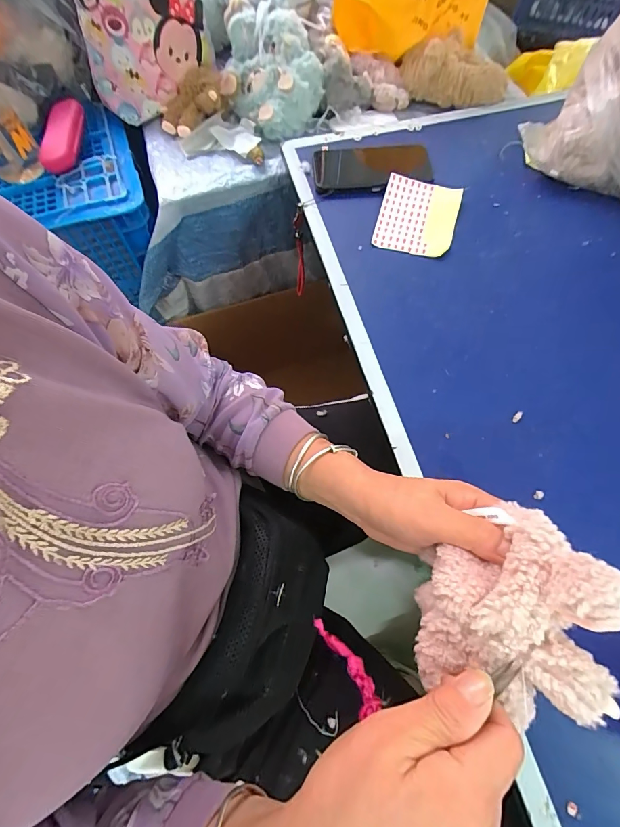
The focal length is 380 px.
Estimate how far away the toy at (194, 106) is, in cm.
59.3
